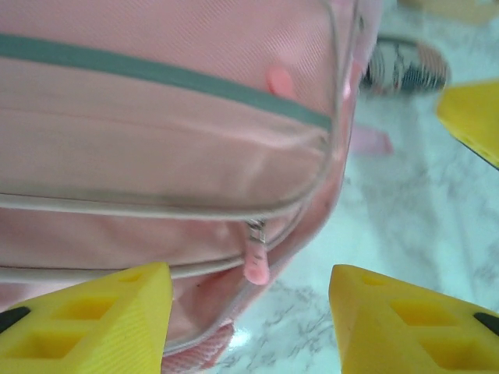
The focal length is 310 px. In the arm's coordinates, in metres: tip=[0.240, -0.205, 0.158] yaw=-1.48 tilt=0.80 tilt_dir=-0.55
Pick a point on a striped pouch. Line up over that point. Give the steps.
Striped pouch: pixel (405, 66)
Going straight down, the gripper lands at: (189, 258)
Gap right in the image ≈ 0.237 m
Gap up in the image ≈ 0.173 m
Image right, in the arm's axes = (cos(yaw), sin(yaw)) = (cos(-1.48), sin(-1.48)) = (0.091, -0.996)
Image up, in the arm's axes = (-sin(yaw), cos(yaw)) = (0.996, 0.091)
Move = gap right * image right + gap up * image up = 0.237 * (0.091, -0.996) + 0.173 * (0.996, 0.091) = (0.194, -0.220) m
Target = tip + move = (0.240, -0.205) + (0.194, -0.220) = (0.434, -0.425) m
Length of the move = sqrt(0.194^2 + (-0.220)^2) = 0.293 m
Lined up before the move (within 0.02 m)? 0.293 >= 0.02, so no
